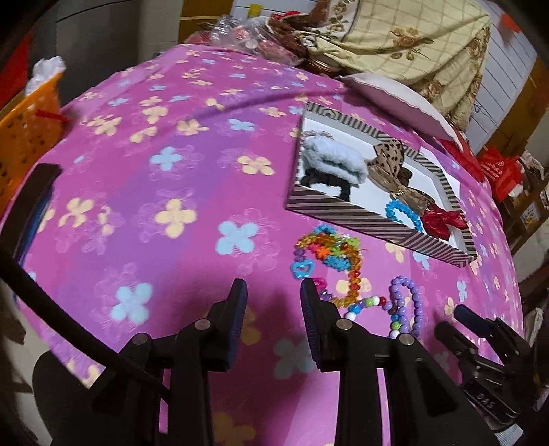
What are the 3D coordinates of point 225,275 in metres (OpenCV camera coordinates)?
(-0.041, 0.037, 0.167)

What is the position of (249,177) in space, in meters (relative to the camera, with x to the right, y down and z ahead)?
(-0.028, -0.059, 0.231)

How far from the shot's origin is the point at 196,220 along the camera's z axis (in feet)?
0.61

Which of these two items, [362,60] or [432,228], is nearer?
[432,228]

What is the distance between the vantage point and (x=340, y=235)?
0.698 ft

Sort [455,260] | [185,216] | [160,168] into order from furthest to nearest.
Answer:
[455,260] → [160,168] → [185,216]

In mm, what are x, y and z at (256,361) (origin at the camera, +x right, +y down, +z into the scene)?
(-14, 98, 136)

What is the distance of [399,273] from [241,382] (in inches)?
7.96

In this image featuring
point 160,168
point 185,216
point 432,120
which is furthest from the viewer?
point 432,120

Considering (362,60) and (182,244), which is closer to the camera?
(182,244)

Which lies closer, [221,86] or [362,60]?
[221,86]

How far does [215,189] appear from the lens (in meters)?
0.21

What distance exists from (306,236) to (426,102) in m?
0.64

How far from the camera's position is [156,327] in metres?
0.13

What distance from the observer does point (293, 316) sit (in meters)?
0.16

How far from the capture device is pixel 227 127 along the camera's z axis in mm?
274

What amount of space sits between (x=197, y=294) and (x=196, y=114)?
0.825 feet

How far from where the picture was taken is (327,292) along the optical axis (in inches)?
7.10

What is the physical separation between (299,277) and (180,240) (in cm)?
10.9

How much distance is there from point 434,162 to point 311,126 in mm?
356

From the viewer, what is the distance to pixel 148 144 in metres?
0.22

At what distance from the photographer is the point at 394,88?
0.41 m

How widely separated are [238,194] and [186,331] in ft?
0.53
